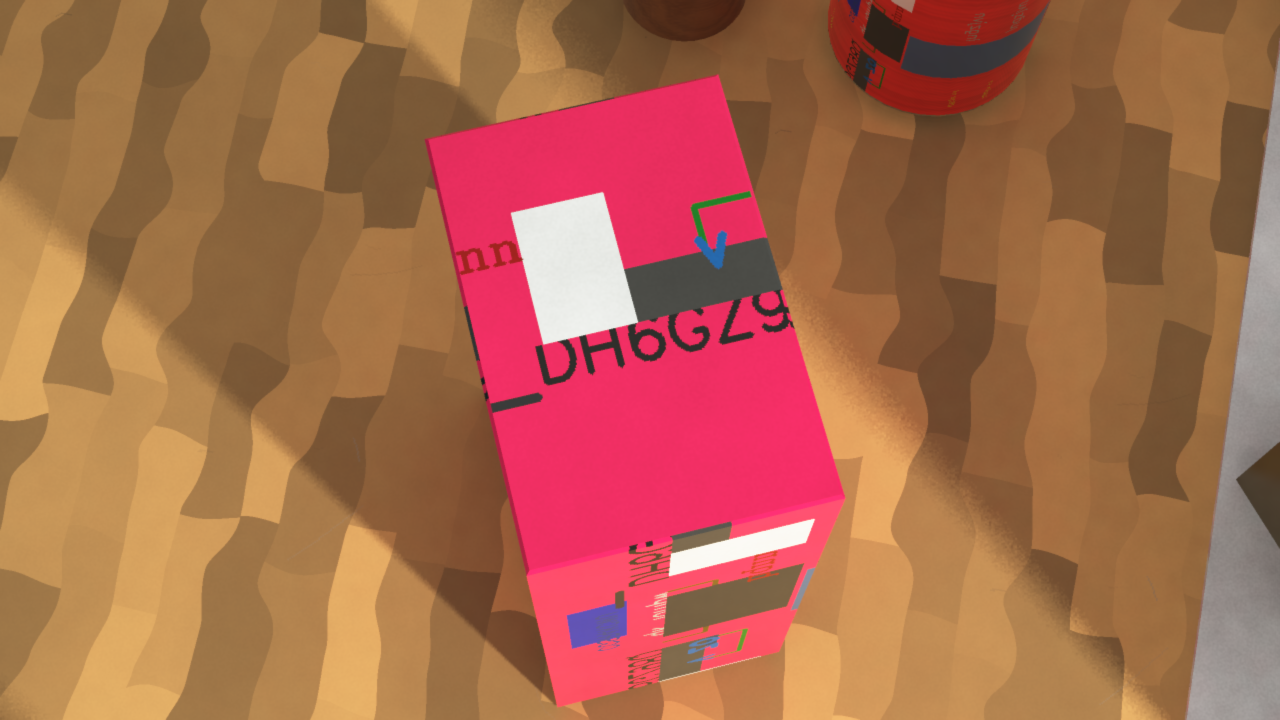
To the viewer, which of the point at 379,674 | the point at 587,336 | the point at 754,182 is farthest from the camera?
the point at 754,182

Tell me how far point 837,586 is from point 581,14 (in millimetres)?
206

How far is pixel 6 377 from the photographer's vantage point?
538 mm

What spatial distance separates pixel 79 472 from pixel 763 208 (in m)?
0.223

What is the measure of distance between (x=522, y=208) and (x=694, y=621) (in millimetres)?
120

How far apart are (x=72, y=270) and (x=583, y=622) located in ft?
0.774

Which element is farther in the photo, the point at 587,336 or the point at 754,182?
the point at 754,182

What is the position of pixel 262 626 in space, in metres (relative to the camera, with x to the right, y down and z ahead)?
(-0.109, 0.077, 0.513)

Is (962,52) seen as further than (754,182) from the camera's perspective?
No

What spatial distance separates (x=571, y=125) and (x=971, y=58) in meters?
0.193

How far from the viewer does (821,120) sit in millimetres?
570

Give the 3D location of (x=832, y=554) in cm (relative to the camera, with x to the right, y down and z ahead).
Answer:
(5.7, 5.7, 52.1)

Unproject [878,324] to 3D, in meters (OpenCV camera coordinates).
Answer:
(0.073, -0.011, 0.546)

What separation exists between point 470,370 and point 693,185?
0.587 feet

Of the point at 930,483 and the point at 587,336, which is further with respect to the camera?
the point at 930,483

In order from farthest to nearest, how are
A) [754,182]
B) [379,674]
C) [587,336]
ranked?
1. [754,182]
2. [379,674]
3. [587,336]

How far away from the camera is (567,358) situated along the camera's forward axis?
0.364 meters

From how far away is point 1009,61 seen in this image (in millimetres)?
545

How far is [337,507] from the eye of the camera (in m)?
0.525

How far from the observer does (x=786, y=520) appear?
1.181 ft

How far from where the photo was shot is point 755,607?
43.9cm

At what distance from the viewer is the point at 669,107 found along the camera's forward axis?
1.258ft

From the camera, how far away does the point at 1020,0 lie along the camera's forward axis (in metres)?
0.506
